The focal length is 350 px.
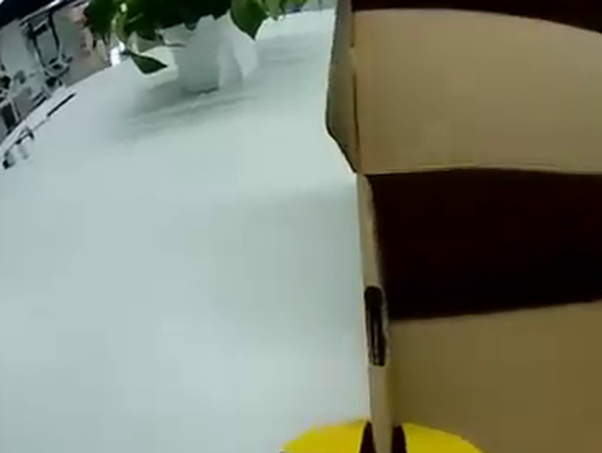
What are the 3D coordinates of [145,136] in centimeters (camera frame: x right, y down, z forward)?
(-23.2, -13.1, 46.4)

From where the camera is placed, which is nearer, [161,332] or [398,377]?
[398,377]

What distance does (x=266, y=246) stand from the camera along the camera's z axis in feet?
0.861

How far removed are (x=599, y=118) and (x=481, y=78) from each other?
6.9 centimetres

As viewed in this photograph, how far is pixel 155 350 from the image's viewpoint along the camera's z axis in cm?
21.8

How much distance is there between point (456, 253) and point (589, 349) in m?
0.101

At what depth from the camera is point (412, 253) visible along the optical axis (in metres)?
0.181

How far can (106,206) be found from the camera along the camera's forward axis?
1.178 ft

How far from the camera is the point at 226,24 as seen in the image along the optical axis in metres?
0.438

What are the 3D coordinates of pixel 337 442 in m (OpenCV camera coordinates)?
(0.007, 0.059, 0.083)

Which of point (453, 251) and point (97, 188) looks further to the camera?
point (97, 188)

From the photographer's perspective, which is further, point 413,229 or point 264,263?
point 264,263

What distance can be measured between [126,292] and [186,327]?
76 mm

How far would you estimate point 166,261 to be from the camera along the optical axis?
10.84 inches

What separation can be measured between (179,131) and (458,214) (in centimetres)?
39.3

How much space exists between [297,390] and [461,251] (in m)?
0.121

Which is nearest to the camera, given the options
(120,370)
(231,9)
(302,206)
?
(120,370)

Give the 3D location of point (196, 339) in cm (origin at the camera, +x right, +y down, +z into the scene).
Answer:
(-7.2, 7.2, 21.8)

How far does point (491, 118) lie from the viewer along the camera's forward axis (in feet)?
0.464

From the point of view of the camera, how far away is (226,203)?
1.015ft

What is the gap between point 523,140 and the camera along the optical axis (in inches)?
5.33

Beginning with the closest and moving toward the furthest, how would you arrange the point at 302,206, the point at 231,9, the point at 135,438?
the point at 135,438
the point at 302,206
the point at 231,9

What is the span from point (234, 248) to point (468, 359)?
7.25 inches
